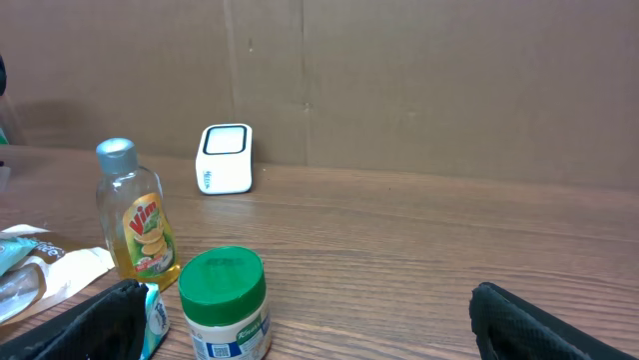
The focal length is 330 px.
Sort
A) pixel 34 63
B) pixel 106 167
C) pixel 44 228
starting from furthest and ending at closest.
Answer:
pixel 34 63 > pixel 44 228 > pixel 106 167

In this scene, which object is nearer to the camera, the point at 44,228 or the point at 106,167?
the point at 106,167

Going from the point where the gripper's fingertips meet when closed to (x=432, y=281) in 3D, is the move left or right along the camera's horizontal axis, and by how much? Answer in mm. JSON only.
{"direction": "right", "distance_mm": 128}

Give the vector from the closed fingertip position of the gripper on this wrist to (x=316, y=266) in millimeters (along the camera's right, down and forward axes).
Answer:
(-1, 69, 288)

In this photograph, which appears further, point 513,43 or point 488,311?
point 513,43

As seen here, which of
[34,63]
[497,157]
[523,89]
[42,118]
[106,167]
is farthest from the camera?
[42,118]

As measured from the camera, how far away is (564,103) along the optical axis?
505 mm

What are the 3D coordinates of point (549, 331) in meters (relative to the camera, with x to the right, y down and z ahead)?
(0.048, 0.031, 0.065)

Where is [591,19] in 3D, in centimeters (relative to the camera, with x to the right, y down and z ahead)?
(38.8, -22.4, 45.4)

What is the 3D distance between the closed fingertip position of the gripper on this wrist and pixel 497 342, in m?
0.049

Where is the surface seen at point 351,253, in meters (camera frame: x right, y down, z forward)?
(0.044, 0.093, 0.402)

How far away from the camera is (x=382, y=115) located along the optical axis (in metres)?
0.582

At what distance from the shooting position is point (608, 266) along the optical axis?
371mm

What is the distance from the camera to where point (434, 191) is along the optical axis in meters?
0.544

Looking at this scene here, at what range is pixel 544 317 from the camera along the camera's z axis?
71mm

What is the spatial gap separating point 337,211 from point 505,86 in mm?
336

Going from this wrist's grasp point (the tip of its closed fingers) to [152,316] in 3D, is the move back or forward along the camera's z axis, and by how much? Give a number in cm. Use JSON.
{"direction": "forward", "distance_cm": 18.1}

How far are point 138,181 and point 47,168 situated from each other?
20.94 inches

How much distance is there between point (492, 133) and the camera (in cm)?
55.1

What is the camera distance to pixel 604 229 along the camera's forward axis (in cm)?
43.6

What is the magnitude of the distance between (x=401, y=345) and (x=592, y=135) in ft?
1.590

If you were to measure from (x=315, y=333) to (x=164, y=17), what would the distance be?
24.00 inches

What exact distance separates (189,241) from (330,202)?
21.7 cm

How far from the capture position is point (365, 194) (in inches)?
21.30

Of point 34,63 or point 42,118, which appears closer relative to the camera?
point 34,63

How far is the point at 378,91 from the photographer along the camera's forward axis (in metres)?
0.566

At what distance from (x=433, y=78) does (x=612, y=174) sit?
337 mm
